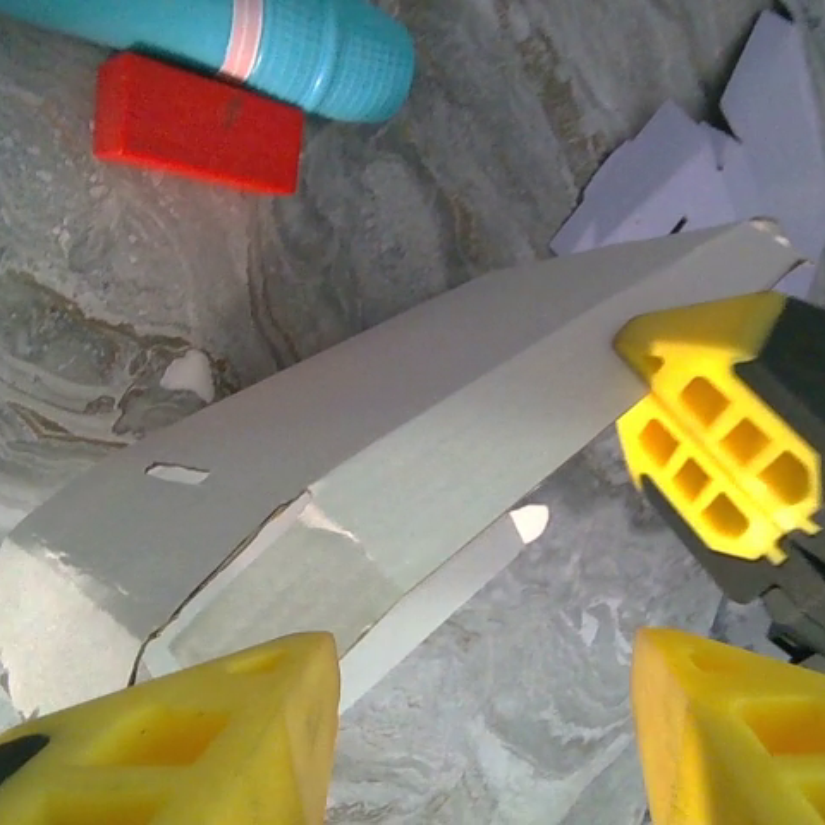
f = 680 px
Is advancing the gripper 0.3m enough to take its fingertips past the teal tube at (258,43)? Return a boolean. True
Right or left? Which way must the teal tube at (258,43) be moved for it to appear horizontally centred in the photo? right
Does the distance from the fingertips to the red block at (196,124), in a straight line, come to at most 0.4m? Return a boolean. True
